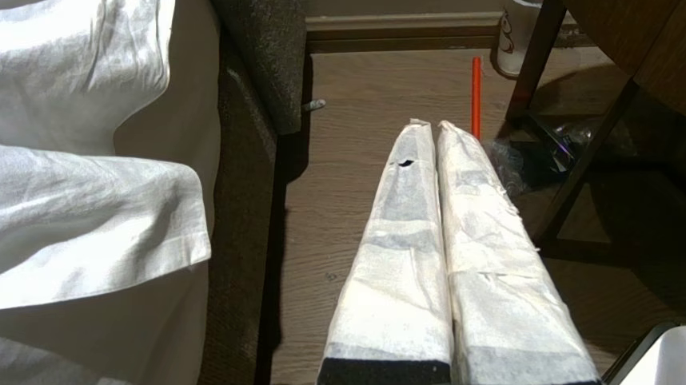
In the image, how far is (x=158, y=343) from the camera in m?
0.329

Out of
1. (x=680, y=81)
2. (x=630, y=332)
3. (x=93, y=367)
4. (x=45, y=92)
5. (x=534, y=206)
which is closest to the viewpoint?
(x=45, y=92)

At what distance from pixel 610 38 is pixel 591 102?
0.570 meters

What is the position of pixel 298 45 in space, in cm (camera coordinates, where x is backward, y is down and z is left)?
(-76.5, -21.6, 6.3)

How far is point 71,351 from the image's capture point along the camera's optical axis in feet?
0.831

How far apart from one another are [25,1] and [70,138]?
6.4 cm

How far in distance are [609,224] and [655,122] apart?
0.214 meters

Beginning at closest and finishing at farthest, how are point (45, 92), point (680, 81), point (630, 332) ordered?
point (45, 92) < point (680, 81) < point (630, 332)

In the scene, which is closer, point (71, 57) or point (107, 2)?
point (71, 57)

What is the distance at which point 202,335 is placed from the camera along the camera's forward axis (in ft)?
1.288

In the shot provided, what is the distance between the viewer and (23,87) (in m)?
0.225

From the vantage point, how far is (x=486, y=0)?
835 millimetres

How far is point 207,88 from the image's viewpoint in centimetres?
49.3

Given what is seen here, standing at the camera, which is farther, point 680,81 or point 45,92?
point 680,81

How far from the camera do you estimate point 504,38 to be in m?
0.838

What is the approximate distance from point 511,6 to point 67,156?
27.36 inches

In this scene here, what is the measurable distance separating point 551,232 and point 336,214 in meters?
0.328

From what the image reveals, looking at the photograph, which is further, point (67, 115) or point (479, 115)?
point (479, 115)

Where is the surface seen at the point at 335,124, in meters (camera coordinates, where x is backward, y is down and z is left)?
(-0.908, -0.118, 0.010)

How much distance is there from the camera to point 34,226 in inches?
8.47

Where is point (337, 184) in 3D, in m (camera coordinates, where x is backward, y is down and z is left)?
(-0.855, -0.013, 0.005)

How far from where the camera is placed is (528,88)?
78.4 centimetres
